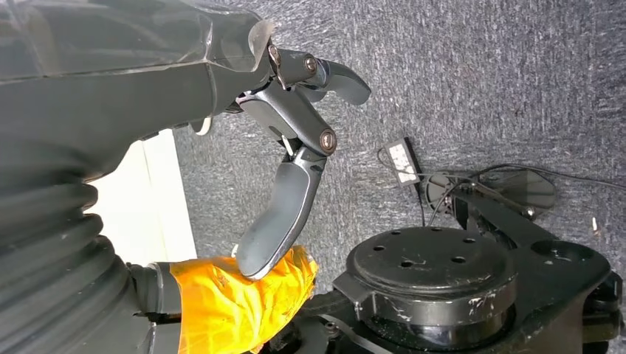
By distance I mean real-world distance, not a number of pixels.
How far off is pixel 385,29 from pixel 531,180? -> 17.5 inches
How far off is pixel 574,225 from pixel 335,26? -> 26.6 inches
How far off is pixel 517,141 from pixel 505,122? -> 1.7 inches
